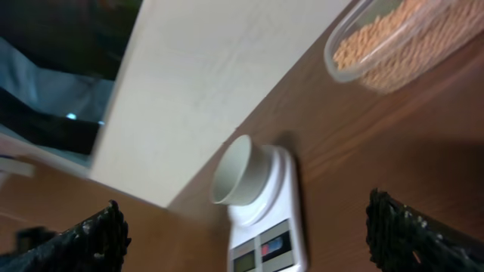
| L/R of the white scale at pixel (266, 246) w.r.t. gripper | right |
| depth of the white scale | 327 mm |
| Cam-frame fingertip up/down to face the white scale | down |
